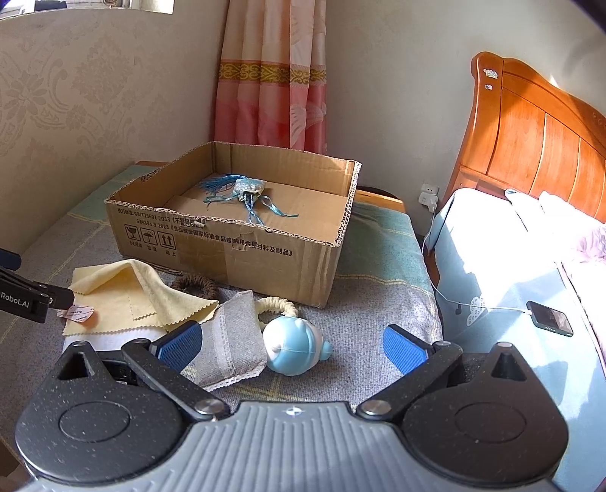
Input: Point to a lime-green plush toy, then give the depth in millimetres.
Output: not found
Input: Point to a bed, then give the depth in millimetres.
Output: 492,273, 613 mm
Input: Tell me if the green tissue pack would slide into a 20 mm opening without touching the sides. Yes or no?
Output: can't see any green tissue pack
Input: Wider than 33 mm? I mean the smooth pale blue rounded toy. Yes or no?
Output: yes
